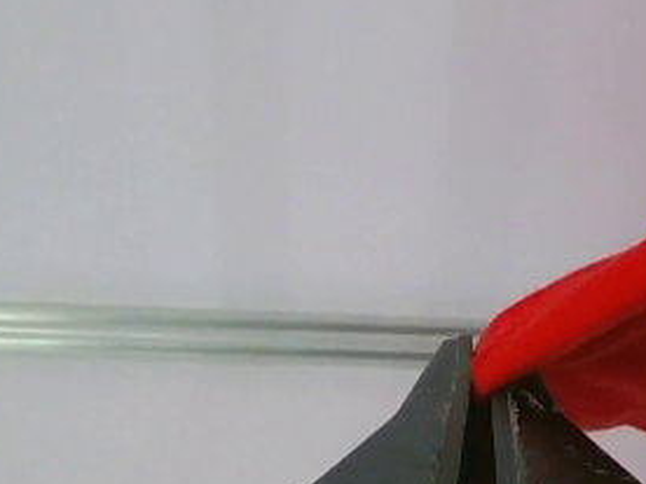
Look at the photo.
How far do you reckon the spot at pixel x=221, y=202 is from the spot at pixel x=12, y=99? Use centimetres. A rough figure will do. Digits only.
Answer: 14
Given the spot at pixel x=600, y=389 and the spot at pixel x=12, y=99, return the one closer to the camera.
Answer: spot at pixel x=600, y=389
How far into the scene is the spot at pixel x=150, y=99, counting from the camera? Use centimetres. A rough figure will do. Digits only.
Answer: 61
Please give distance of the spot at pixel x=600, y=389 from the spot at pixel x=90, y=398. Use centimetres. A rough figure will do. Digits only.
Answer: 64
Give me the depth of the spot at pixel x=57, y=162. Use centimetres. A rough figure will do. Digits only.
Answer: 65
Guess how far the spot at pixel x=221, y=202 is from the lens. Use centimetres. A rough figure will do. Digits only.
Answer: 66
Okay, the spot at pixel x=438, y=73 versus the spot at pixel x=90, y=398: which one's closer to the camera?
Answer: spot at pixel x=438, y=73
